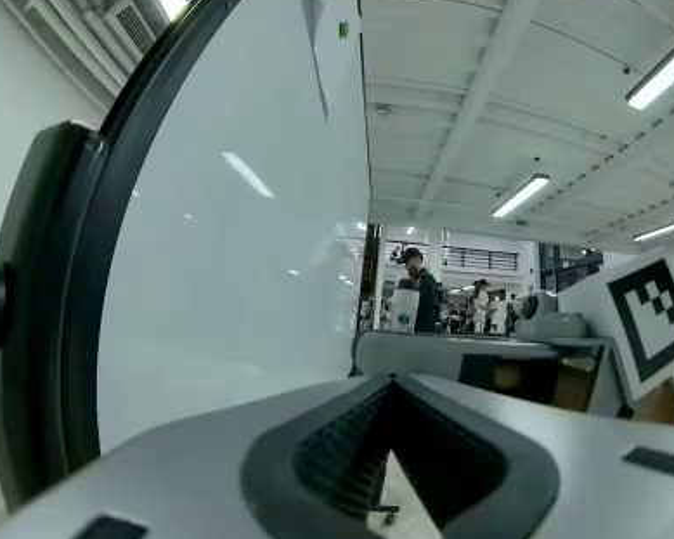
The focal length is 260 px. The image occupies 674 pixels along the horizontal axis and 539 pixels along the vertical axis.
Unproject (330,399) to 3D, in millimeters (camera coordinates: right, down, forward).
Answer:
(-3, 45, 87)

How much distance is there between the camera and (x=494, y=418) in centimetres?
6.2

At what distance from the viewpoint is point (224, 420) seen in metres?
0.073

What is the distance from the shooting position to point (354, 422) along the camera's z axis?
0.083 m

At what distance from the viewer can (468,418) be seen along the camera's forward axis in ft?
0.215

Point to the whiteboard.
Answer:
(238, 245)

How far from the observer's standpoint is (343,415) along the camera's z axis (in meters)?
0.077

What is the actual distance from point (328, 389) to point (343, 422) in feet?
0.060

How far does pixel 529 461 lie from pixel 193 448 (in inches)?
3.19

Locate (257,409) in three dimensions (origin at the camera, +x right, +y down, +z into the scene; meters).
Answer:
(-0.026, 0.044, 0.080)

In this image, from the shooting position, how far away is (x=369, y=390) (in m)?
0.095

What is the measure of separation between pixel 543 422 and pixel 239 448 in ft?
0.271

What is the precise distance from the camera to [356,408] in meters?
0.084

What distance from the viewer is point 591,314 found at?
0.309 feet

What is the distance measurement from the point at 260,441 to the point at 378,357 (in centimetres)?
8.3
